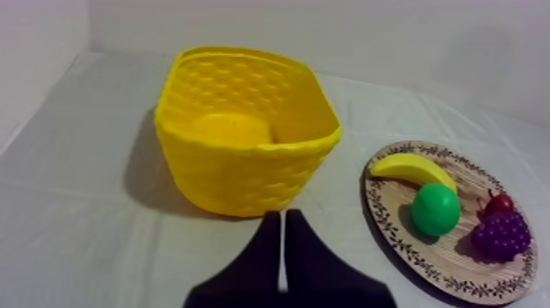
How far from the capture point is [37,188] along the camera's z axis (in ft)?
1.025

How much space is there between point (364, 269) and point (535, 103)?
3.129ft

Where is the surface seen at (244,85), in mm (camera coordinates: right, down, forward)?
(-47, -109, 477)

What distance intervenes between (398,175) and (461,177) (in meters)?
0.160

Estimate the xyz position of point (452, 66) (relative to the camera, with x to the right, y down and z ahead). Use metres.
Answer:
(0.464, -0.235, 0.712)

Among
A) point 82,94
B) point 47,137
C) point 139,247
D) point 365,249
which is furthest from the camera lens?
point 82,94

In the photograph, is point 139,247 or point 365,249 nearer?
point 139,247

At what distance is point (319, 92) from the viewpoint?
388 mm

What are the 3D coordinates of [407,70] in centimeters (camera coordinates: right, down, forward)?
(33.0, -21.4, 71.6)

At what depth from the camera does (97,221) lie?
304 mm

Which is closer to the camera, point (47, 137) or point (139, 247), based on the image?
point (139, 247)

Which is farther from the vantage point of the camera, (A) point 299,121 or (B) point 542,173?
(B) point 542,173

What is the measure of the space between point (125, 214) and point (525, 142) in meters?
0.952

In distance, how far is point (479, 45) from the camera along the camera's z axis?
673mm

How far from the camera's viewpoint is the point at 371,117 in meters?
0.588

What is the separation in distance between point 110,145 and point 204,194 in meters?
0.184

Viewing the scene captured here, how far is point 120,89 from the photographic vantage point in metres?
0.513

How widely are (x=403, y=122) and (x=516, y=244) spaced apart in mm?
339

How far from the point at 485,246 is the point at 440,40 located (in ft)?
1.779

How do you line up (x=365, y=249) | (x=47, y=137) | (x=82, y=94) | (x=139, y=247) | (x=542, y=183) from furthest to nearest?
(x=542, y=183) > (x=82, y=94) > (x=47, y=137) > (x=365, y=249) > (x=139, y=247)

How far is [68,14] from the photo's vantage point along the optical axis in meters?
0.485

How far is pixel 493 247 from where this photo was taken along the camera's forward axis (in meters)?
0.332

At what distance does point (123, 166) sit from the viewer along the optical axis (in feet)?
1.227
